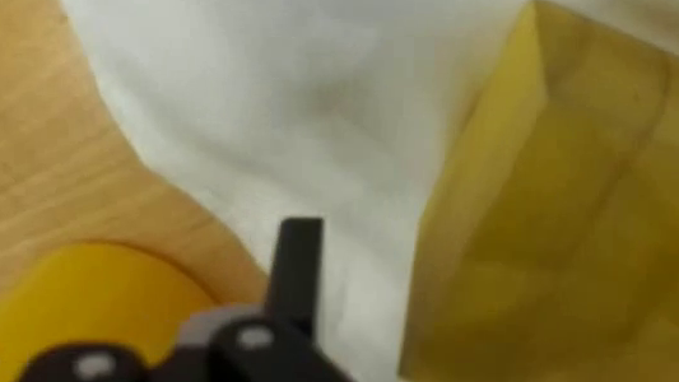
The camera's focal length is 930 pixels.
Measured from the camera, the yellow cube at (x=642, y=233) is 12 centimetres away.
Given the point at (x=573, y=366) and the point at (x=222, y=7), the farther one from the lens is the point at (x=222, y=7).
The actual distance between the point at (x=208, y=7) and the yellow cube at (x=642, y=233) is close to 9 centimetres.
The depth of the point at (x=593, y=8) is 16 centimetres.
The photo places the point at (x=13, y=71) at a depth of 20 centimetres.
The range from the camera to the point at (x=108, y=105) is 19 centimetres.
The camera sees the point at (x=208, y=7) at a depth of 18 centimetres.
